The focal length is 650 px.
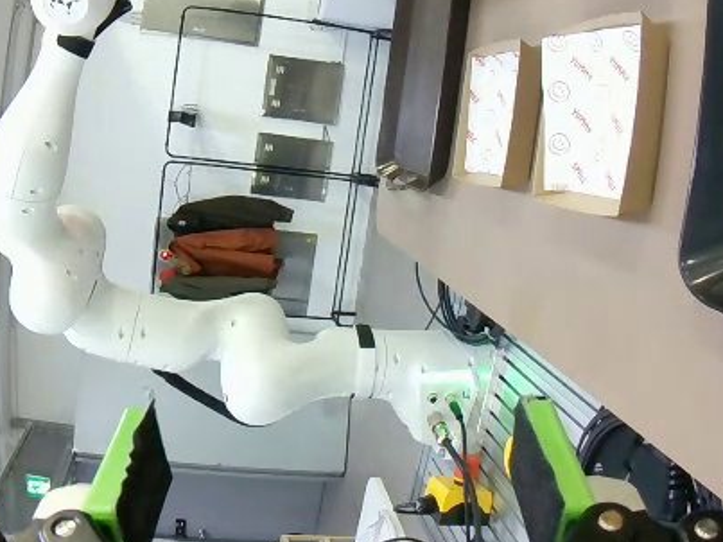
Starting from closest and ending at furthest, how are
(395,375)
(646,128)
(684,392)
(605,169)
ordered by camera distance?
(684,392) → (646,128) → (605,169) → (395,375)

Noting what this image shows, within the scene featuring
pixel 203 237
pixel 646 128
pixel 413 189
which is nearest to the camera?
pixel 646 128

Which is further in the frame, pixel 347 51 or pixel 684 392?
pixel 347 51

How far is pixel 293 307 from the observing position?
4.480m

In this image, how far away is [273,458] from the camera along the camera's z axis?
4.443 m

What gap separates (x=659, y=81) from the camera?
413 millimetres

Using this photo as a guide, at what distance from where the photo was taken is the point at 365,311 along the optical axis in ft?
14.207

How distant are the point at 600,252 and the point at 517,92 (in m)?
0.192

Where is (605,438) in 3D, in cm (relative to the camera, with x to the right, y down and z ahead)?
(26.2, 18.1, 64.9)

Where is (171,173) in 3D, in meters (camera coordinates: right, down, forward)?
(-1.272, -0.650, 4.192)

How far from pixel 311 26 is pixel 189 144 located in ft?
3.855

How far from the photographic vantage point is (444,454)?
0.986 meters

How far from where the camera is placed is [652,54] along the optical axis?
410mm

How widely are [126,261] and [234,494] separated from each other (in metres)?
1.809

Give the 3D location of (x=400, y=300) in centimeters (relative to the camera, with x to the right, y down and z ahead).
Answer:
(22.3, 16.7, 365.0)

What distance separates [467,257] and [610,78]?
31.7cm

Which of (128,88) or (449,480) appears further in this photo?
(128,88)

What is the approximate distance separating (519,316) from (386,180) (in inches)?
17.91

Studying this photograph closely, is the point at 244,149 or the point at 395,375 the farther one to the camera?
the point at 244,149

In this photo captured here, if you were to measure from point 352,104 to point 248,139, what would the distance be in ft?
2.479

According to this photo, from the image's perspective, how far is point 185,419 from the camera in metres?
4.285

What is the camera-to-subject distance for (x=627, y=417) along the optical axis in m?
0.433

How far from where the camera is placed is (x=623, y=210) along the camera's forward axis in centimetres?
43.5
